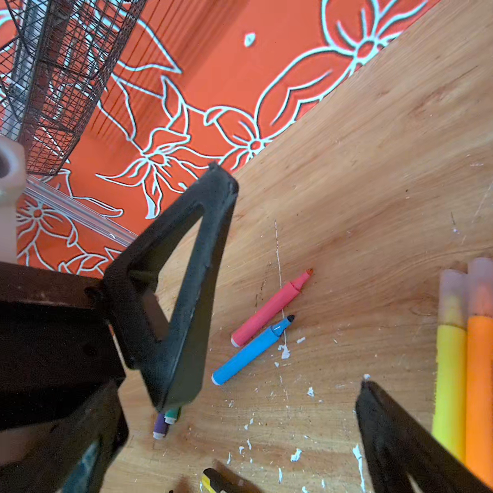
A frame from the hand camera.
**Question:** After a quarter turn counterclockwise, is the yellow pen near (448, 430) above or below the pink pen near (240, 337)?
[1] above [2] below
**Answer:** [1]

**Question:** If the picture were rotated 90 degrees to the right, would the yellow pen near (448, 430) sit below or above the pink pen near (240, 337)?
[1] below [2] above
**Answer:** [1]

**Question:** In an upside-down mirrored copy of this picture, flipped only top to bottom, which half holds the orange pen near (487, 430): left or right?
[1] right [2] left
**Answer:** [1]

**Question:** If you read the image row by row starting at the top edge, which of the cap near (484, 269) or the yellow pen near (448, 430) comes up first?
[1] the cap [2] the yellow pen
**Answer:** [1]

